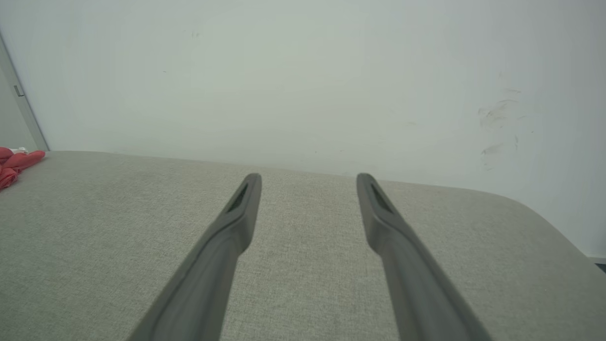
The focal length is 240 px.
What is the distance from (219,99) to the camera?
25.11 inches

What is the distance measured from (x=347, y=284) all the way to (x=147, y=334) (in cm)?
21.7

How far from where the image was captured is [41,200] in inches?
13.61

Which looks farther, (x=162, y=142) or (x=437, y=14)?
(x=162, y=142)

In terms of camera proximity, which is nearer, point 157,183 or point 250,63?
point 157,183

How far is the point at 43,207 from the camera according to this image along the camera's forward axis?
329mm

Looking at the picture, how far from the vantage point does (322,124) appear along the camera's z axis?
0.620 metres

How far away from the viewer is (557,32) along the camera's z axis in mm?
447

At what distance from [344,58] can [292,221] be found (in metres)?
0.410

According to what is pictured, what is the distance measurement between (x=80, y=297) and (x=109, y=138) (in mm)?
724

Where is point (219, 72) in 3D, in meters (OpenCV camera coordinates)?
(-0.213, -0.250, 0.607)

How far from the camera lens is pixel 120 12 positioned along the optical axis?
57.9 centimetres

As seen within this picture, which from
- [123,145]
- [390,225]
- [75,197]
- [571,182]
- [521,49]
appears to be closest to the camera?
[390,225]

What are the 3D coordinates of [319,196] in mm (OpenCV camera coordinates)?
(26, 41, 386)

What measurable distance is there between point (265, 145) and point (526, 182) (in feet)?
2.282

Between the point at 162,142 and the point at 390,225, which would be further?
the point at 162,142

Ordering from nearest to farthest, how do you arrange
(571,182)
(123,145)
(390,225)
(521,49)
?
(390,225) < (521,49) < (571,182) < (123,145)

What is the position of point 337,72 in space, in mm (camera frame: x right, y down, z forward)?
(81, -231, 559)

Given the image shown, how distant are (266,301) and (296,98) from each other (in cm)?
48.8

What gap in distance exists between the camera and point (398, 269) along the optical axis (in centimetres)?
6.7

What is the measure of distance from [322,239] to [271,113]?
42.5 centimetres

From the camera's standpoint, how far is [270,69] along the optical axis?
22.92 inches

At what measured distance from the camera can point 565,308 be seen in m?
0.221
